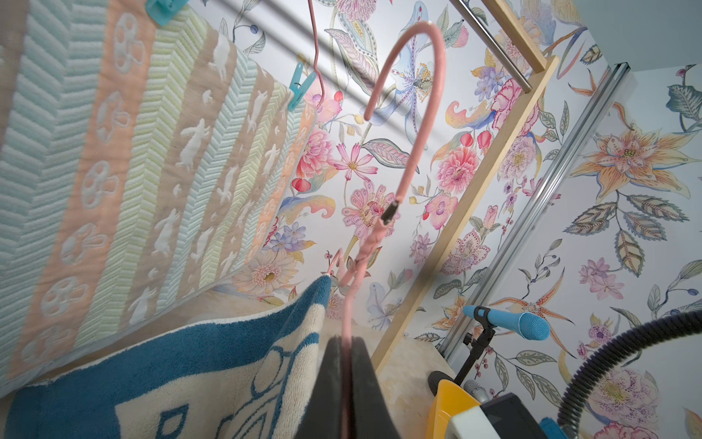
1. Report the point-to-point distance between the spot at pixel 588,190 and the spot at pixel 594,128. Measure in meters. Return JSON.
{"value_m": 0.184}
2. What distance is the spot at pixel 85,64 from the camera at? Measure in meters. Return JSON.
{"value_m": 0.124}
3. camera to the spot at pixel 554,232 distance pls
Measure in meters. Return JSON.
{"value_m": 0.710}
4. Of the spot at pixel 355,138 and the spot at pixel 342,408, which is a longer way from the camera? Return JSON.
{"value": "spot at pixel 355,138"}
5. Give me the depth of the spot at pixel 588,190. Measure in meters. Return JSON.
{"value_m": 0.676}
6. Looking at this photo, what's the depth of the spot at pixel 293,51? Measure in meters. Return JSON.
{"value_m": 0.438}
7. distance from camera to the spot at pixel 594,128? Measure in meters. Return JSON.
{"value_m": 0.712}
